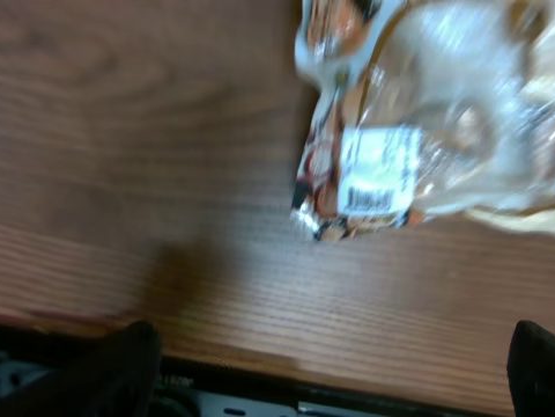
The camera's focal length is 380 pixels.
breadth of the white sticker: 4 centimeters.
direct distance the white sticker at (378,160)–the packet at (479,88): 6 centimeters.
